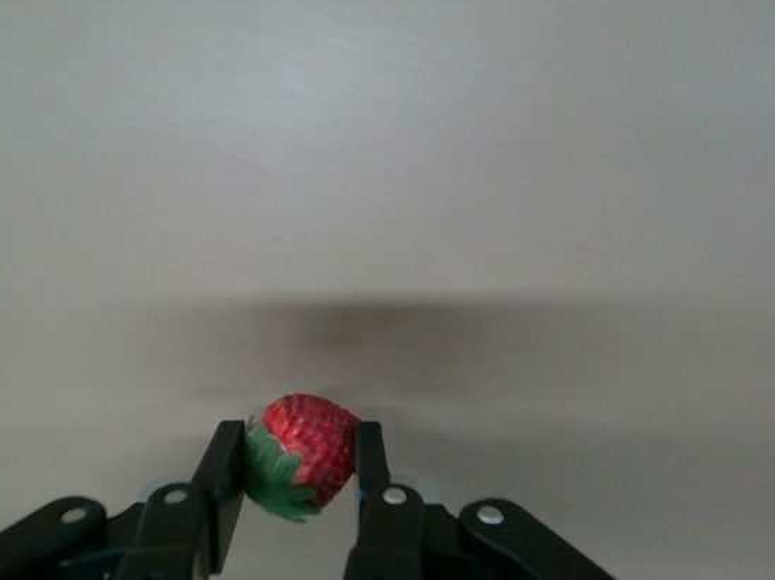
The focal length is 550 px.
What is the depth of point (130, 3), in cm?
17.9
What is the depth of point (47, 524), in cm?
10.5
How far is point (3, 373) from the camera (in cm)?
19.2
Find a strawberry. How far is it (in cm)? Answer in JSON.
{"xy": [301, 449], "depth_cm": 13.8}
